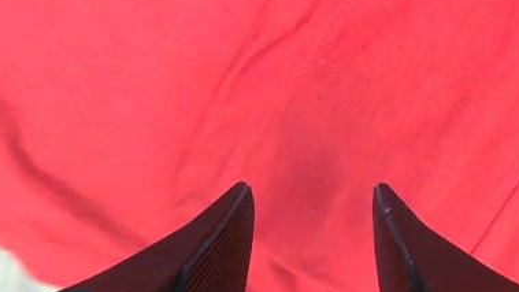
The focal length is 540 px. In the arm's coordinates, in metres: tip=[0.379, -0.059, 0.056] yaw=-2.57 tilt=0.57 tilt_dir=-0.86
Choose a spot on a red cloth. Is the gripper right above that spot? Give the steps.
Red cloth: pixel (485, 2)
Spot straight below the gripper: (325, 139)
Offset right in the picture ≈ 0.051 m
Offset up in the picture ≈ 0.047 m
Picture right, in the arm's axes = (cos(yaw), sin(yaw)) = (cos(-2.57), sin(-2.57)) = (-0.841, -0.541)
Picture up, in the arm's axes = (-sin(yaw), cos(yaw)) = (0.541, -0.841)
Move = offset right * picture right + offset up * picture up = 0.051 * (-0.841, -0.541) + 0.047 * (0.541, -0.841) = (-0.017, -0.067) m
Goal = tip + move = (0.379, -0.059) + (-0.017, -0.067) = (0.362, -0.126) m
Length of the move = sqrt((-0.017)^2 + (-0.067)^2) = 0.069 m
Lined up (within 0.02 m)? 0.069 >= 0.02, so no
